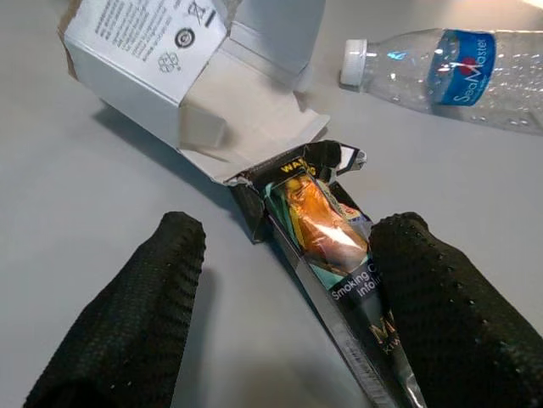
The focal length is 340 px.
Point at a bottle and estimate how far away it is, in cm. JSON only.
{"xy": [476, 76], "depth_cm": 21.4}
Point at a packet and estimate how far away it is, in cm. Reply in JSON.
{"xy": [293, 191], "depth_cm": 12.4}
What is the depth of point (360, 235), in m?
0.116
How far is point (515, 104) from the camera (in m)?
0.234
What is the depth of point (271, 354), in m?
0.113
